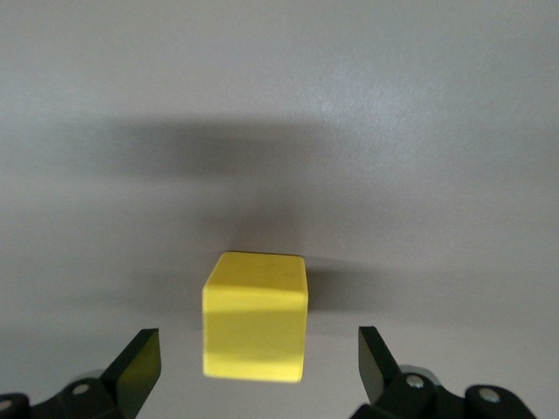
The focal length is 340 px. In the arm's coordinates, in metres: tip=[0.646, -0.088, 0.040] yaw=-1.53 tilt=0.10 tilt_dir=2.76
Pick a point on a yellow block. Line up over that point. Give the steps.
Yellow block: pixel (255, 319)
Going straight down, the gripper lands at: (259, 332)
Offset right in the image ~ -0.002 m
Offset up in the image ~ 0.007 m
Image right, in the arm's axes = (cos(yaw), sin(yaw)) = (cos(-1.53), sin(-1.53)) = (0.041, -0.999)
Image up, in the arm's axes = (-sin(yaw), cos(yaw)) = (0.999, 0.041)
Move = offset right * image right + offset up * image up = -0.002 * (0.041, -0.999) + 0.007 * (0.999, 0.041) = (0.007, 0.002) m
Goal = tip + move = (0.646, -0.088) + (0.007, 0.002) = (0.653, -0.086) m
Distance to move = sqrt(0.007**2 + 0.002**2) = 0.007 m
Already lined up (within 0.02 m)? 0.007 < 0.02, so yes
